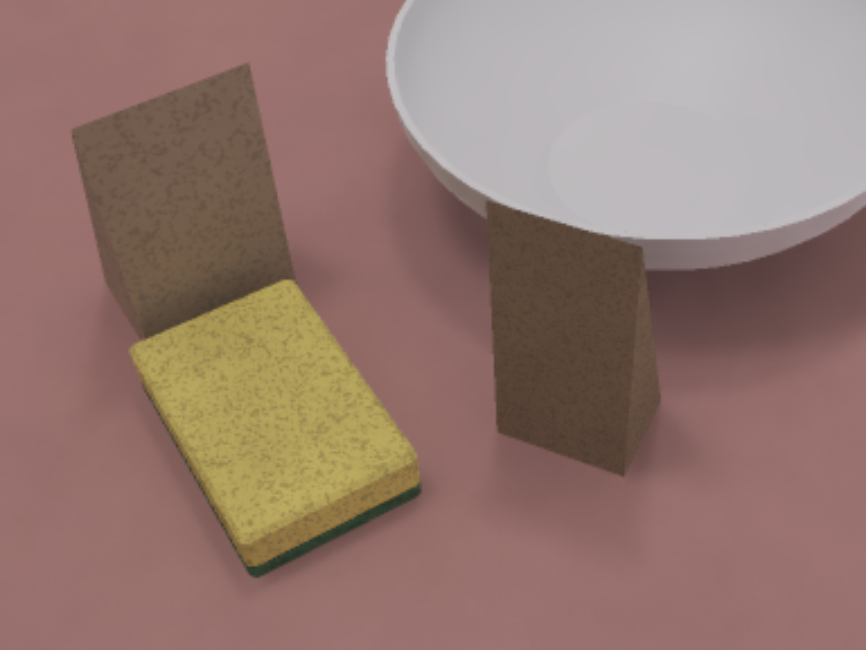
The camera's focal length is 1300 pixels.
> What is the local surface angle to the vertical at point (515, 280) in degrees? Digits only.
0
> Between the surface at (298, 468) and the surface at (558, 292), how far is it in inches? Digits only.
4.4
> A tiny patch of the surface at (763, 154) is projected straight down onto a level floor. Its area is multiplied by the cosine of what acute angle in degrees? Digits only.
28
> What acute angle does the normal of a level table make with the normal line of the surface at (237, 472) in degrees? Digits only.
0
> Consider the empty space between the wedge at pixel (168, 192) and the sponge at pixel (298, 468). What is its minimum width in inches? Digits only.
0.3
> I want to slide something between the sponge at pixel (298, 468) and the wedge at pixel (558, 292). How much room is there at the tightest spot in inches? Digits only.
1.5
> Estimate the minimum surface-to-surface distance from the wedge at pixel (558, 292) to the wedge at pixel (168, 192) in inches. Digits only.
4.1
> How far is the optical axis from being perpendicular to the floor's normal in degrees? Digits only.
48
